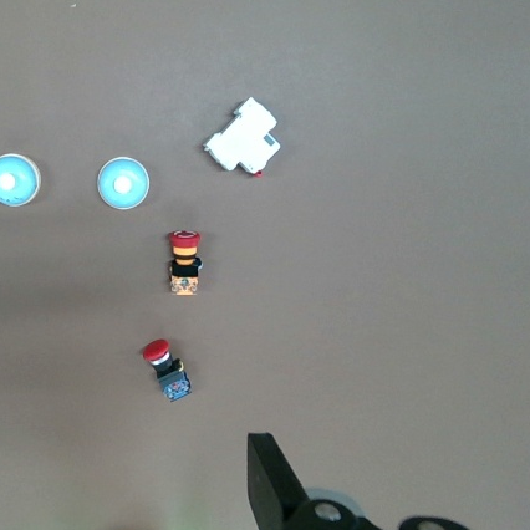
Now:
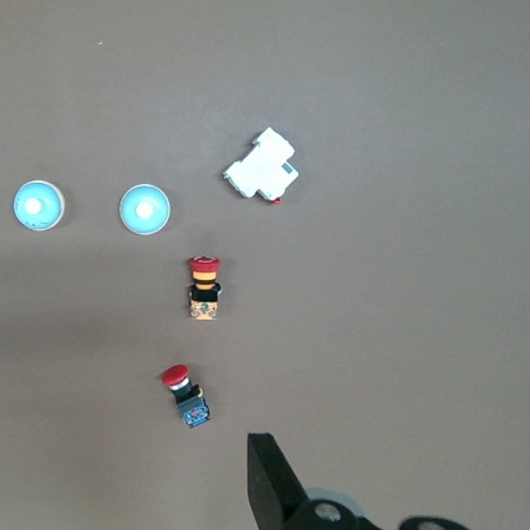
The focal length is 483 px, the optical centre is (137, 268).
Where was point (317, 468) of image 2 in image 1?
[296, 437]
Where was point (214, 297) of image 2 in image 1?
[195, 273]
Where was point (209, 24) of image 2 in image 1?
out of view
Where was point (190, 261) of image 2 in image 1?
[170, 236]
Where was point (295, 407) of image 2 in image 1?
[275, 379]
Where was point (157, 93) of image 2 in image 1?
[134, 60]
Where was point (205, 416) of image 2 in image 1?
[186, 389]
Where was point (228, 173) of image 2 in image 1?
[208, 145]
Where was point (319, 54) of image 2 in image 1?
[303, 18]
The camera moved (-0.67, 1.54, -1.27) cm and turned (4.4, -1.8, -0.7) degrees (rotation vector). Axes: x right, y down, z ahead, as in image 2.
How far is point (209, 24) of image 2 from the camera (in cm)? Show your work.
In image 1: out of view, so can't triangulate
Depth by eye: about 58.3 cm
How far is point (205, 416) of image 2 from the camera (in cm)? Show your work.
In image 1: (186, 389)
Lens distortion: small
With the camera's turn undone = (186, 389) rotated by (-4.4, 1.8, 0.7) degrees = (201, 431)
Shift in y = 431 - 416 = 15 px
Pixels from centre = 431 - 268 = 163 px
Depth = (focal length * move down - pixels from centre * move ahead) / shift = (483 * 1.54 - 163 * (-1.27)) / 15 = (743.82 - (-207.01)) / 15 = 950.83 / 15 = 63.4 cm
